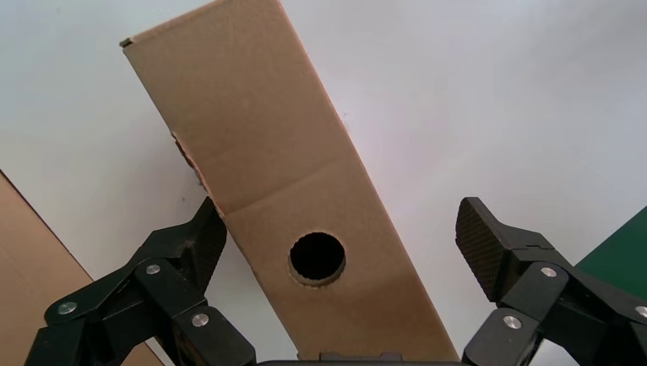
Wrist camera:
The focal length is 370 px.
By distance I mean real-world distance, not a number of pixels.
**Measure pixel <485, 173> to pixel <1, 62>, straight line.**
38.8 centimetres

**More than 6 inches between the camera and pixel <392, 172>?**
yes

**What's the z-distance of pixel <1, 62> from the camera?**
24.5 centimetres

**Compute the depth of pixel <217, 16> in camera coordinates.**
11.4 centimetres

